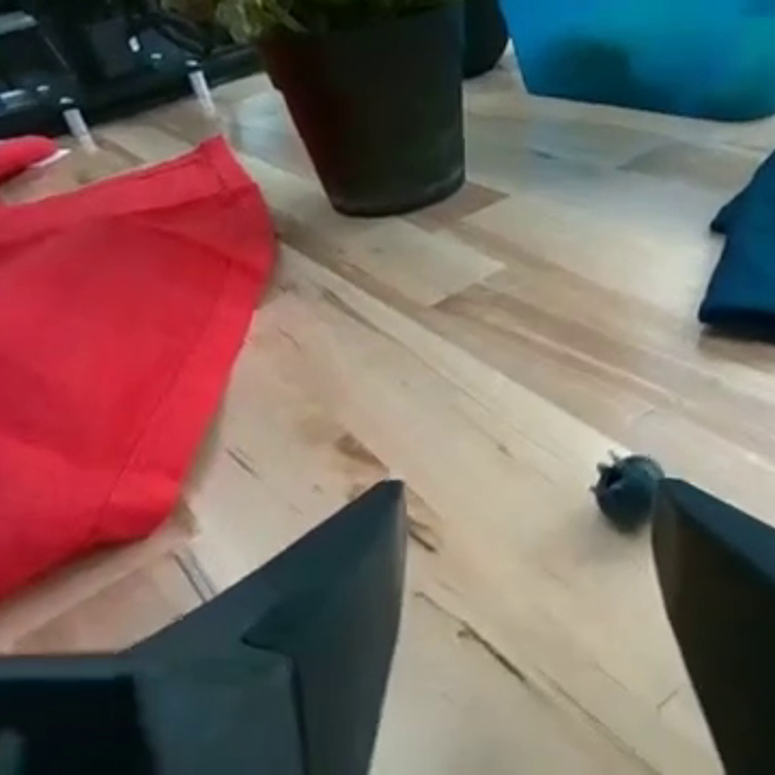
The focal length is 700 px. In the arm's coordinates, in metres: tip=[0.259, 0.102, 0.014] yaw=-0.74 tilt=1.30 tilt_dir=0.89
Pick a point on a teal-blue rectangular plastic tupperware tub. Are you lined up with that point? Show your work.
Teal-blue rectangular plastic tupperware tub: at (724, 61)
Going straight down, the gripper lands at: (565, 636)
Gap right in the image ≈ 0.103 m
Gap up in the image ≈ 0.266 m
Image right, in the arm's axes = (cos(yaw), sin(yaw)) = (cos(-0.74), sin(-0.74)) = (0.738, -0.674)
Image up, in the arm's axes = (-sin(yaw), cos(yaw)) = (0.674, 0.738)
Move = gap right × image right + gap up × image up = 0.103 × (0.738, -0.674) + 0.266 × (0.674, 0.738) = (0.255, 0.127) m
Goal = tip + move = (0.259, 0.102) + (0.255, 0.127) = (0.514, 0.229) m
Distance to move = √(0.255² + 0.127²) = 0.285 m
Lined up (within 0.02 m)? 0.285 ≥ 0.02, so no
